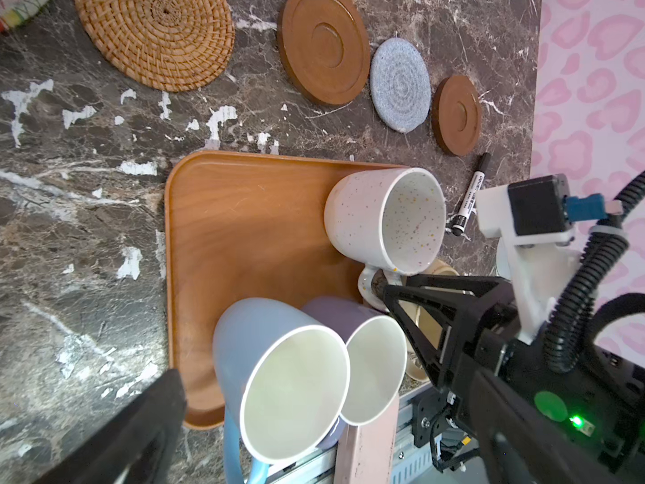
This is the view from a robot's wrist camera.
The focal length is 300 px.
- Side offset from my fingertips to the speckled white cup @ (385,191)? Roughly is fine. Use a full sentence.
- The off-center distance of the speckled white cup from the gripper centerline is 49mm to the right.
- In the wrist view, how should the gripper be shifted to sit in line with the tan rattan coaster @ (152,7)? Roughly is fine. Use a full sentence.
- In its own frame, the gripper should go toward the tan rattan coaster @ (152,7) by 127mm to the left and 116mm up.
- fingertips to the tan rattan coaster @ (152,7), forward component along the gripper's pointing direction only? Roughly is fine. Use a full sentence.
- The fingertips would come level with the tan rattan coaster @ (152,7) after a forward move of 200mm.
- Would the speckled white cup remain out ahead of the end effector after it moves 370mm forward? Answer yes or no.
- No
